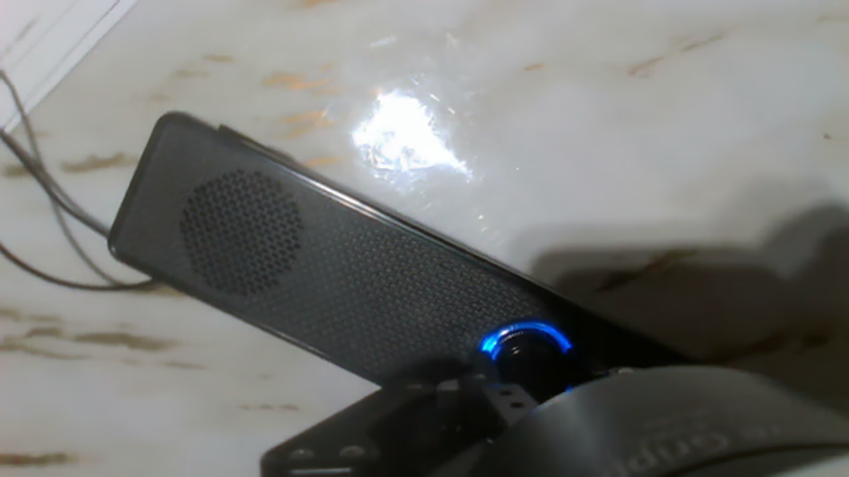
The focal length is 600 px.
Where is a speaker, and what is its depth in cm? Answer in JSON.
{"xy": [280, 265], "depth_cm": 22.8}
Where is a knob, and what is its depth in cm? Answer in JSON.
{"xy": [524, 345], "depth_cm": 21.7}
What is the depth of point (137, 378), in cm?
28.7
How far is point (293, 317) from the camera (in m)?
0.230
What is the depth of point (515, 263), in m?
0.268
